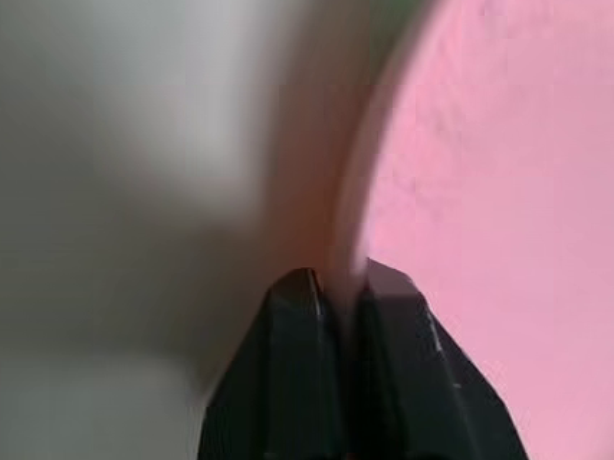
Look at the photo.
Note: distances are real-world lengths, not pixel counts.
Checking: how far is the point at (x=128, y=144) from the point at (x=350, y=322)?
Approx. 1.7 inches.
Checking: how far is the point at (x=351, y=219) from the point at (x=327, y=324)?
Approx. 0.8 inches.
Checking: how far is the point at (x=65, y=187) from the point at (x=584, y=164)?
Approx. 5.2 inches.
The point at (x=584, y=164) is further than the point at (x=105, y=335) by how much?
Approx. 2.9 inches.
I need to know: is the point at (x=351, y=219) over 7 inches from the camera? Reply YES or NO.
NO.
